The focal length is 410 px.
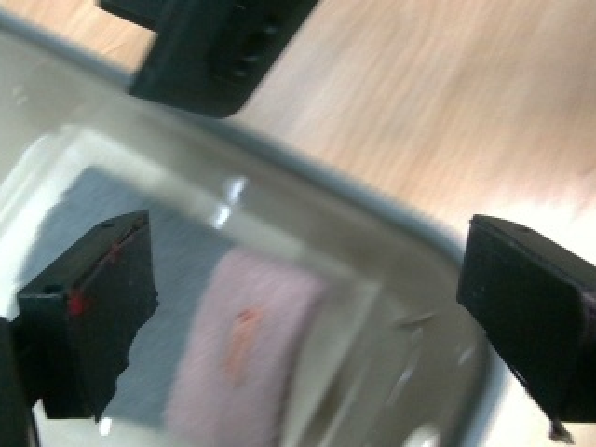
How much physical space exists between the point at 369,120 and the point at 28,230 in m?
0.21

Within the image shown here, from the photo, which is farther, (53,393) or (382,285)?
(382,285)

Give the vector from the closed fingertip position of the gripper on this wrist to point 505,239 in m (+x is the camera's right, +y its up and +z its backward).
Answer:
(0.041, 0.004, 0.028)

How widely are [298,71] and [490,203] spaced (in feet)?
0.44

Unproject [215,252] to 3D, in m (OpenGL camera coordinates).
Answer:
(-0.044, -0.015, -0.213)

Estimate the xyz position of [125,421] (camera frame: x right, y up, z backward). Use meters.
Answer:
(-0.084, -0.097, -0.191)

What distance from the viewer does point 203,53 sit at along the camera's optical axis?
0.08 meters

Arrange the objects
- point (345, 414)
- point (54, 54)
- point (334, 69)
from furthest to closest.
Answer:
1. point (334, 69)
2. point (345, 414)
3. point (54, 54)

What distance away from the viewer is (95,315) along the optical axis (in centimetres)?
6.9

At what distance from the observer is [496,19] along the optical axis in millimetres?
251

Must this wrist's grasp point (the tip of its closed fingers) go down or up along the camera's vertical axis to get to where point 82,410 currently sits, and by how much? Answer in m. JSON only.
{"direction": "down", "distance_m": 0.024}

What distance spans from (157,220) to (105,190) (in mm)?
33

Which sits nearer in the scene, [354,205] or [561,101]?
[354,205]

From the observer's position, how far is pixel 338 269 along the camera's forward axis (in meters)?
0.21

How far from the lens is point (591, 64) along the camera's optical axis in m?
0.24

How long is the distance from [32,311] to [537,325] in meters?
0.09

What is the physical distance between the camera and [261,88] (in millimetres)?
246

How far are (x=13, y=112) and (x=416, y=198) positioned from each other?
0.23m

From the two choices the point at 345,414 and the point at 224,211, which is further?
the point at 224,211

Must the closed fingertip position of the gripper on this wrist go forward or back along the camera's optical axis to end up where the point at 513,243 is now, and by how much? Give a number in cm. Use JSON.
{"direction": "back", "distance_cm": 3.0}

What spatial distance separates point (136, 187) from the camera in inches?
8.93

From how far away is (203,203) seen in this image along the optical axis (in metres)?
0.22

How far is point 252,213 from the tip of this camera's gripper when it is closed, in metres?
0.11

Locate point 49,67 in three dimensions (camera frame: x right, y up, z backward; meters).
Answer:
(-0.115, 0.072, -0.178)

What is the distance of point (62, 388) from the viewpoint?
2.52 inches

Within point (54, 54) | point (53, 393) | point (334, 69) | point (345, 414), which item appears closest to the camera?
point (53, 393)
